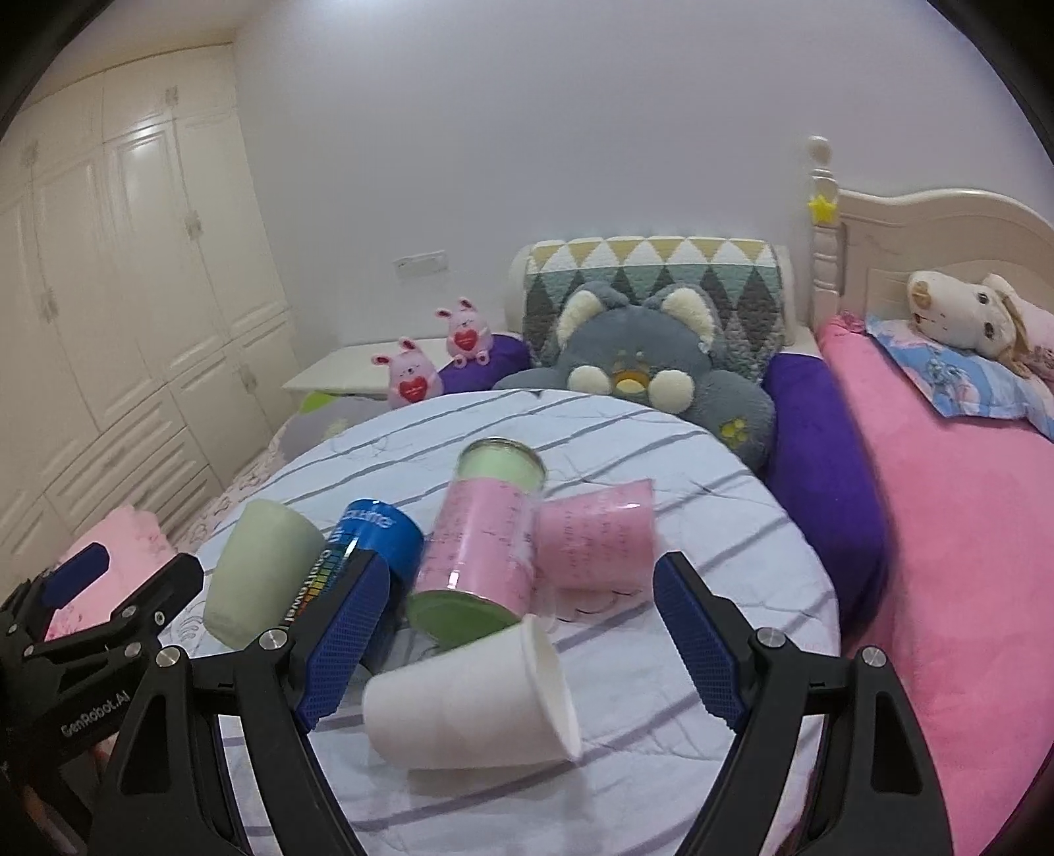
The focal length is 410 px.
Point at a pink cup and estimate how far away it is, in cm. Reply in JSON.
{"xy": [594, 542], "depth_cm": 21.1}
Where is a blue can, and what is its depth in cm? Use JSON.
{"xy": [371, 524], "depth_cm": 24.0}
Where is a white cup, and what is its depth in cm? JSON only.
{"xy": [488, 702], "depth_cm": 13.1}
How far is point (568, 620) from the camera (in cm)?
22.2
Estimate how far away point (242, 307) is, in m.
1.50
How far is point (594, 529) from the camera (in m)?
0.21
